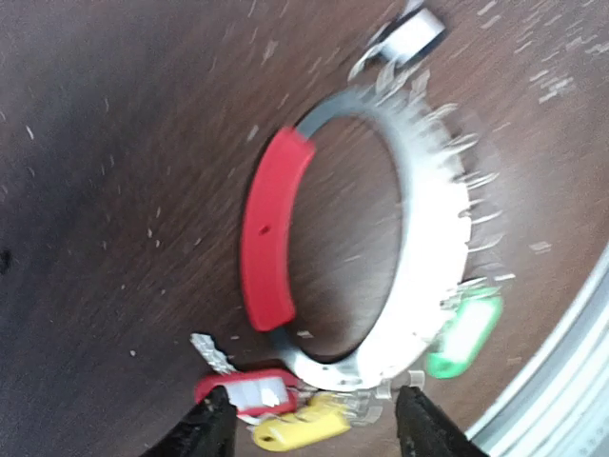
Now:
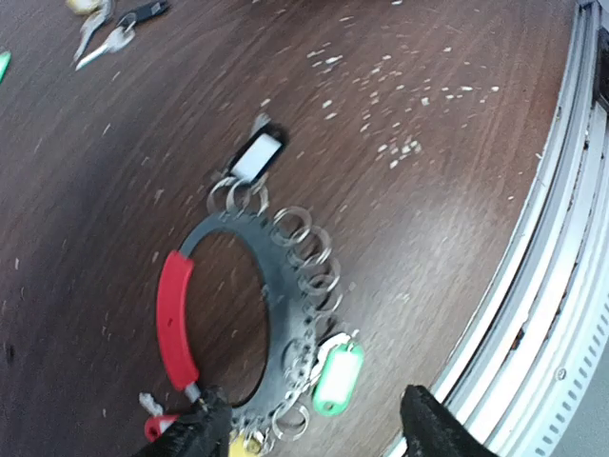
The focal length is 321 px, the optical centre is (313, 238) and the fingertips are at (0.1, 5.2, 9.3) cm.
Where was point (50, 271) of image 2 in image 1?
[77, 144]
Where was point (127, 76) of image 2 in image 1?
out of view
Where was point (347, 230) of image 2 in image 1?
[505, 153]
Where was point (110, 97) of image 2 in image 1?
out of view
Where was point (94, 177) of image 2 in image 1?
[169, 20]
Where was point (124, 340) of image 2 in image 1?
[180, 252]
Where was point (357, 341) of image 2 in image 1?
[498, 290]
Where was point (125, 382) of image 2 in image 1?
[172, 314]
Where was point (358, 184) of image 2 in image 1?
[518, 104]
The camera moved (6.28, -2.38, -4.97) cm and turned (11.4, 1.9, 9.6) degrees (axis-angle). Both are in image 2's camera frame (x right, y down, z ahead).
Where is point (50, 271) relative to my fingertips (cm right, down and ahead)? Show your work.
In image 1: (77, 144)
Lens distortion: too large to triangulate
Depth by eye ≈ 16.9 cm
Right of the camera ≈ -18.1 cm
Down from the camera ≈ 2.3 cm
Offset = (right, down, depth) - fingertips = (-18.1, 2.3, 16.9) - (0.1, 5.2, 9.3) = (-18.2, -2.9, 7.6) cm
Would the fingertips close on that exact spot? no
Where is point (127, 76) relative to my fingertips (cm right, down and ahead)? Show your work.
In image 1: out of view, so can't triangulate
Depth by eye ≈ 19.4 cm
Right of the camera ≈ -14.1 cm
Down from the camera ≈ -12.2 cm
Offset = (right, down, depth) - fingertips = (-14.1, -12.2, 19.4) - (0.1, 5.2, 9.3) = (-14.2, -17.4, 10.1) cm
Would the fingertips close on that exact spot? no
